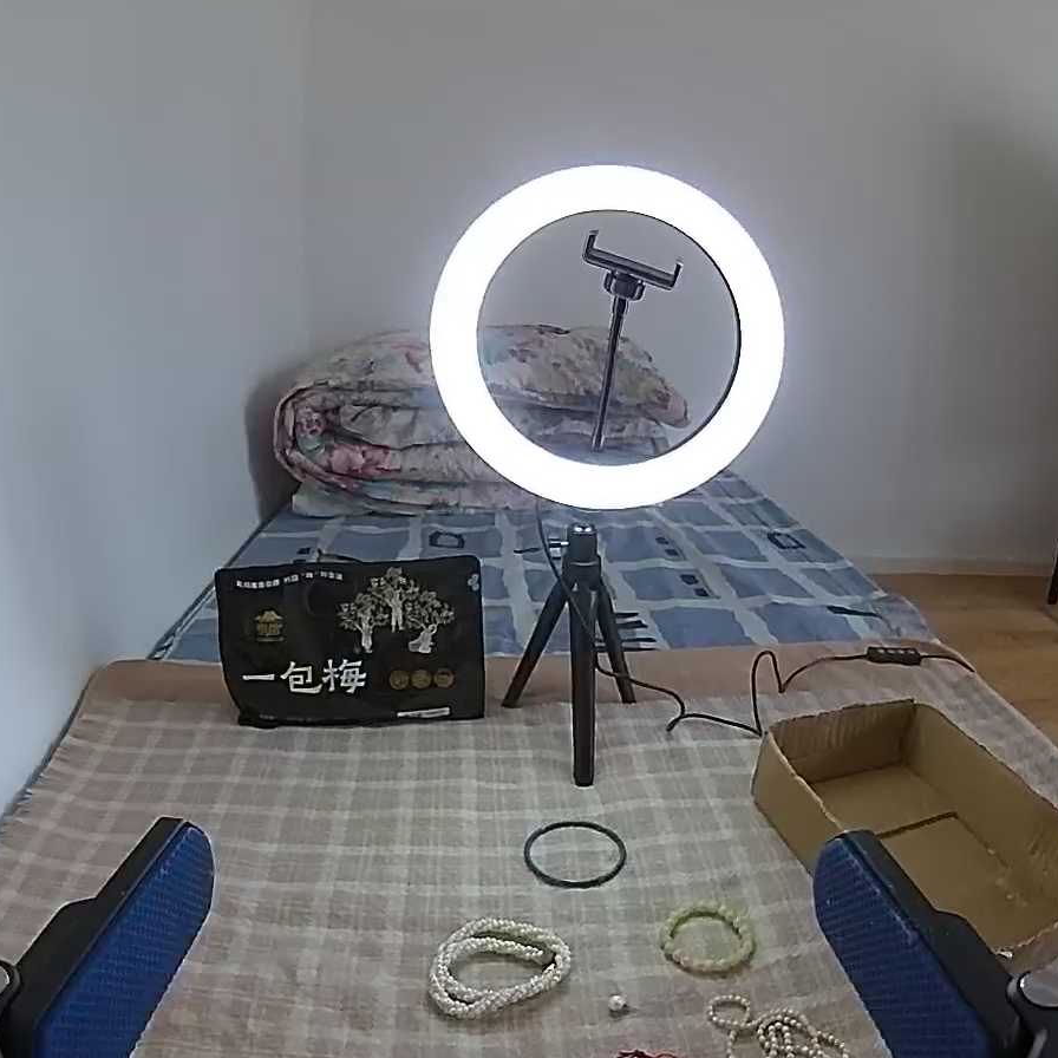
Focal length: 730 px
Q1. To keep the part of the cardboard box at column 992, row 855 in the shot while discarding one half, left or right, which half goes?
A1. Left.

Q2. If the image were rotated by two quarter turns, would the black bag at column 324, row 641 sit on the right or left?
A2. Right.

